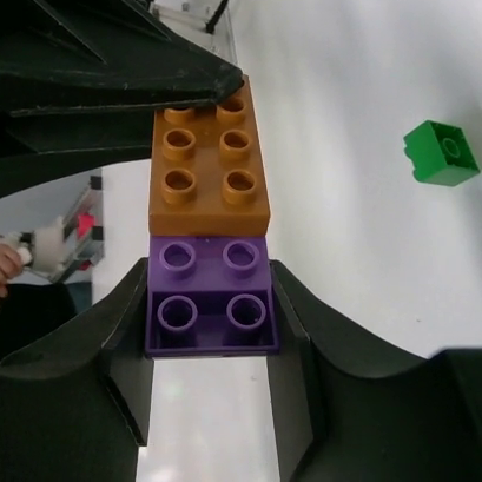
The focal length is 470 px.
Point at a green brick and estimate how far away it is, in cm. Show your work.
Location: (437, 149)
Endpoints: (424, 122), (452, 186)
Size in pixels = √((452 − 424)² + (186 − 122)²) = 70 px
True size ≈ 4.2 cm
Distance = focal length × true size / size in pixels = 470 × 4.2 / 70 = 28.2 cm
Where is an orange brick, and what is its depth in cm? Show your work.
Location: (206, 163)
Endpoints: (152, 157), (261, 157)
Size in pixels = 261 − 152 = 109 px
True size ≈ 3.1 cm
Distance = focal length × true size / size in pixels = 470 × 3.1 / 109 = 13.4 cm
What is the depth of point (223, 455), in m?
0.475
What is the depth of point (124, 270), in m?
0.795
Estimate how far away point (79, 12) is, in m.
0.161
